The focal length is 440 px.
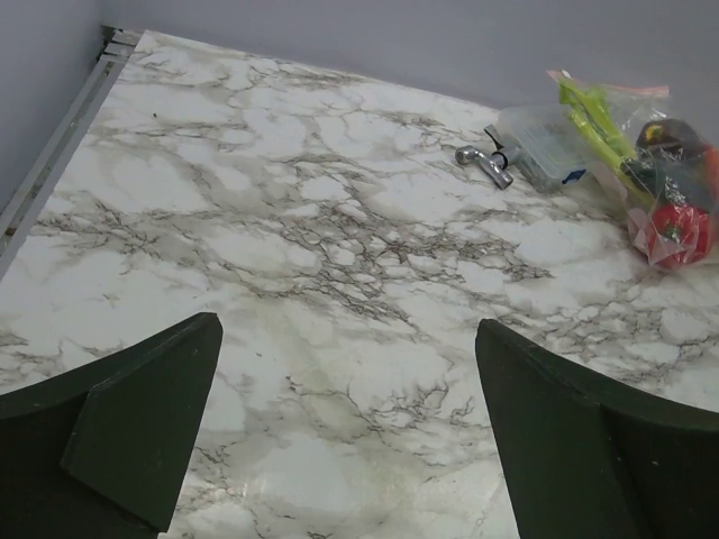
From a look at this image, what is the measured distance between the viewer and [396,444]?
14.53 inches

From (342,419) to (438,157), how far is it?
15.18 inches

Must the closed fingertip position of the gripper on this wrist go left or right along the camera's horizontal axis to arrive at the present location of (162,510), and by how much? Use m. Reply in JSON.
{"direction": "left", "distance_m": 0.043}

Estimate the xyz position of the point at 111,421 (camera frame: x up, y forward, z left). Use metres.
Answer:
(-0.029, 0.086, 0.049)

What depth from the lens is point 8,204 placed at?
419 mm

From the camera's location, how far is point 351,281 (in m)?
0.452

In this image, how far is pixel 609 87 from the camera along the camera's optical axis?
67.0 centimetres

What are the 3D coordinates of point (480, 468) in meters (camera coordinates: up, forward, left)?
(-0.166, 0.374, -0.101)

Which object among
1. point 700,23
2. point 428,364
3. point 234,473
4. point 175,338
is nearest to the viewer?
point 175,338

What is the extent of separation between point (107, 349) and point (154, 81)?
1.209 feet

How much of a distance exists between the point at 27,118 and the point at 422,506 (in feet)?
1.781

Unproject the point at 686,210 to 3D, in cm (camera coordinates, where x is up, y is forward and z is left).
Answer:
(8.0, 54.2, -40.4)

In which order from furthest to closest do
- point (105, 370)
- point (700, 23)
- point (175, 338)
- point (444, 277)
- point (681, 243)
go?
point (700, 23) → point (681, 243) → point (444, 277) → point (175, 338) → point (105, 370)

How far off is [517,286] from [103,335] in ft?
1.370

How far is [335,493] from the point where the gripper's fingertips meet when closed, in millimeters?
240

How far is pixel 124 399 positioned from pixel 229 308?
32.1 centimetres

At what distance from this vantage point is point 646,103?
0.669 meters

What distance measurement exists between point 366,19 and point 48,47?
1.287 feet

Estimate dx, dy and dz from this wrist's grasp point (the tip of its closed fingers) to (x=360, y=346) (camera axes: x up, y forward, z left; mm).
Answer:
(-48, 263, -4)

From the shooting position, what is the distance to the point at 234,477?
32.6 cm

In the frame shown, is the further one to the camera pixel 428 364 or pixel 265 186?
pixel 265 186

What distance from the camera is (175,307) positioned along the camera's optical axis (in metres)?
0.390

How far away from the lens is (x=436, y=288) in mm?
474

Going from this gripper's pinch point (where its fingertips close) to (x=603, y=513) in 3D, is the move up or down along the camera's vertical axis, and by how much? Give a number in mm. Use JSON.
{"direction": "down", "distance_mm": 20}

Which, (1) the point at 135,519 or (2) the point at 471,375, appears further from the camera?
(2) the point at 471,375

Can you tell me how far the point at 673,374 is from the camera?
0.485m

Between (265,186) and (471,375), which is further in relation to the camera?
(265,186)
